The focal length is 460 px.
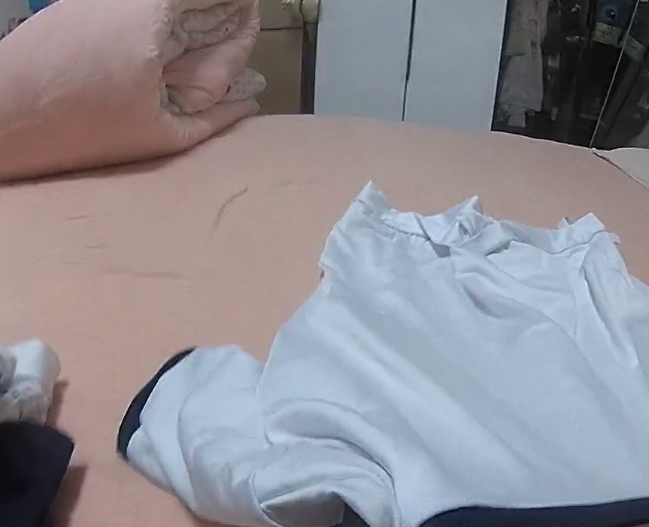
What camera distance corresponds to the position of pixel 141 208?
1.990 ft

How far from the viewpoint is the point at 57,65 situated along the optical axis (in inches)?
28.77

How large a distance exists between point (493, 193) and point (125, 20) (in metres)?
0.734

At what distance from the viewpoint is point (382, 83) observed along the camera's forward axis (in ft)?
6.485

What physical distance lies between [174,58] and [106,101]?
0.195 meters

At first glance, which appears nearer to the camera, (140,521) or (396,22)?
(140,521)

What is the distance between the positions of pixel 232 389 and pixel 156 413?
1.95 inches

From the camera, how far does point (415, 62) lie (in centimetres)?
191.3

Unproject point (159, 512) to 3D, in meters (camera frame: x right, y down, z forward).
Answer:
(-0.081, 0.109, 0.183)

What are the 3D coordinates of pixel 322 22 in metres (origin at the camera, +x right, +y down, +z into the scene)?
(-0.045, -1.099, 1.892)

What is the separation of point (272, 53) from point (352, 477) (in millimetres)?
2200

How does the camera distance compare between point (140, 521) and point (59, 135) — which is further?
point (59, 135)

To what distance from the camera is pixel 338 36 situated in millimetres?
1912

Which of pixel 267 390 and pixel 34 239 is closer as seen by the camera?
pixel 267 390

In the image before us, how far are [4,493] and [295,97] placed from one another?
6.989 feet

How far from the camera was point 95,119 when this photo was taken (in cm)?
76.8

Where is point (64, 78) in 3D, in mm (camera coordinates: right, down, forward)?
(-495, -375, 731)

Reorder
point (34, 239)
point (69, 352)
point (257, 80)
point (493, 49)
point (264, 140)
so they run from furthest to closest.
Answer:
1. point (493, 49)
2. point (257, 80)
3. point (264, 140)
4. point (34, 239)
5. point (69, 352)

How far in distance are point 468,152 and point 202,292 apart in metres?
0.718

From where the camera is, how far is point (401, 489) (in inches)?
4.30

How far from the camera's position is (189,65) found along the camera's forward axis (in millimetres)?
970

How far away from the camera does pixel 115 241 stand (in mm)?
501

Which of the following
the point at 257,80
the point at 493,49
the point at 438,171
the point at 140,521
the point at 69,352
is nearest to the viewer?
the point at 140,521
